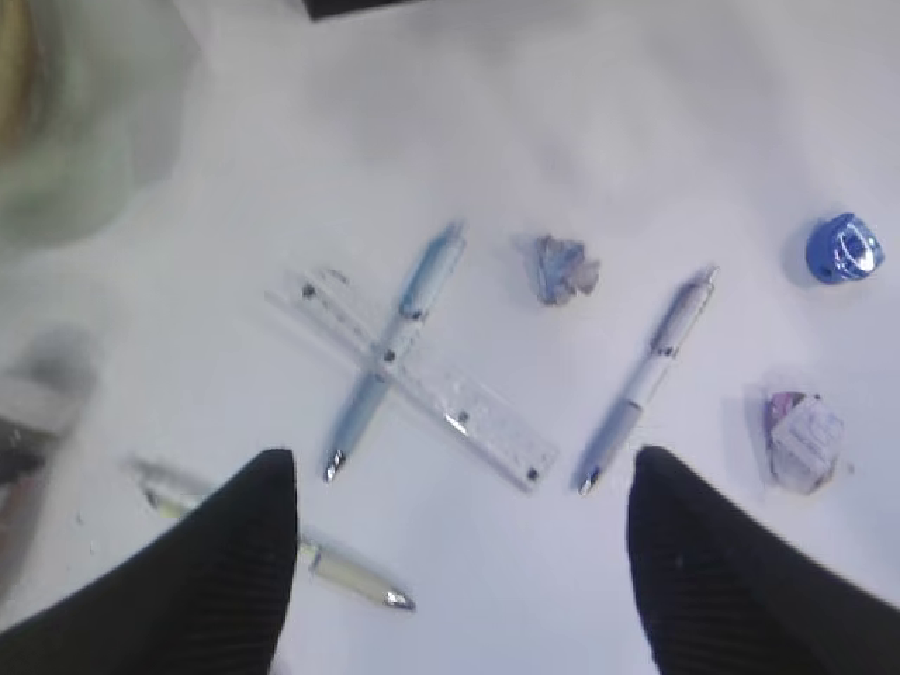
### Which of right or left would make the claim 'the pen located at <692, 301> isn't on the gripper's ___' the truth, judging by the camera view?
left

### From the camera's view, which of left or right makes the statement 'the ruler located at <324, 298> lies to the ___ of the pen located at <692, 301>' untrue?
right

